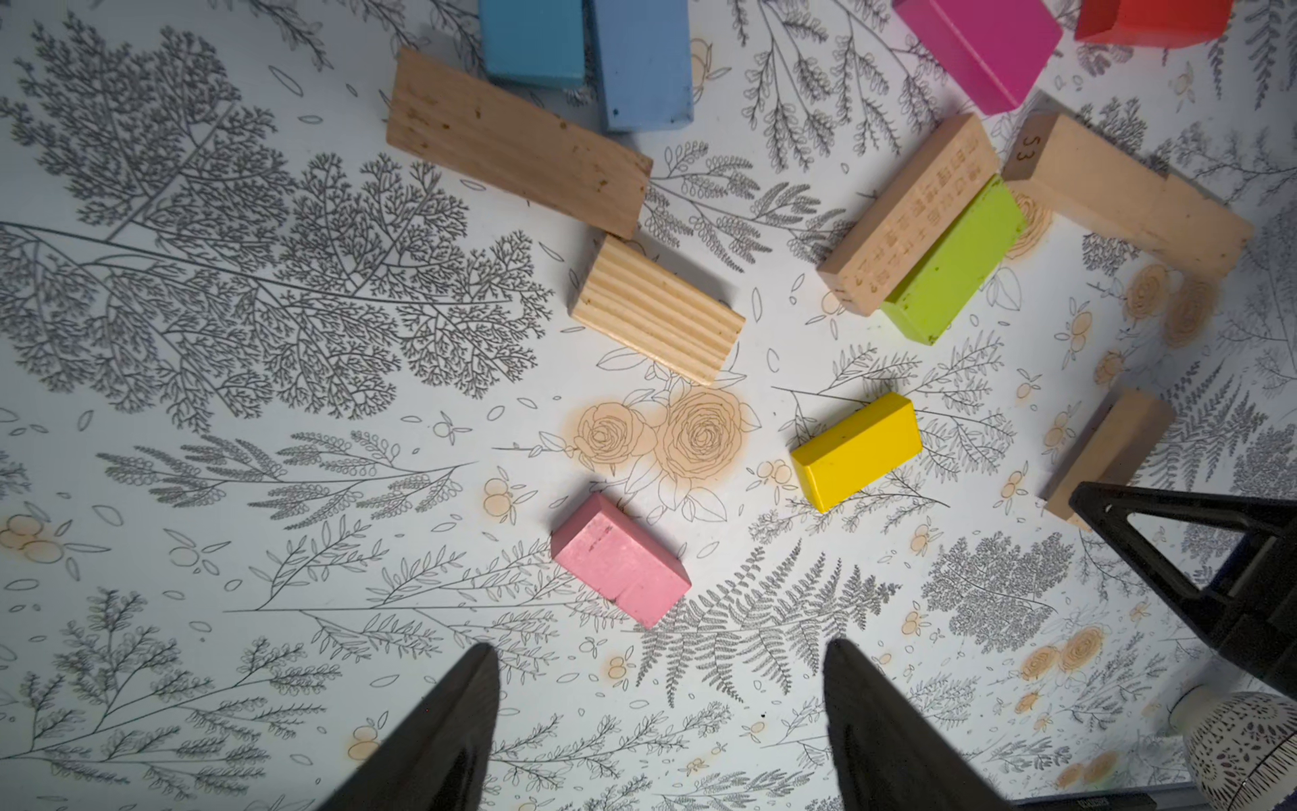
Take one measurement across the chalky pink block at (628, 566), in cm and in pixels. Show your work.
Physical span ≈ 6.3 cm
Edges: (567, 518), (675, 604)
Span in the image = sqrt((675 - 567)^2 + (604 - 518)^2) = 138 px
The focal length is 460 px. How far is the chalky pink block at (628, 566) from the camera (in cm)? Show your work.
Distance from the camera = focal length * physical span / span in the image = 460 * 6.3 / 138 = 21.0 cm
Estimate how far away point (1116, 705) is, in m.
0.383
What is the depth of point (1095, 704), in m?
0.374
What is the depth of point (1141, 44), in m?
0.188
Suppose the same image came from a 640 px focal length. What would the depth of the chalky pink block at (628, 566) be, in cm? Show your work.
Distance from the camera = focal length * physical span / span in the image = 640 * 6.3 / 138 = 29.2 cm
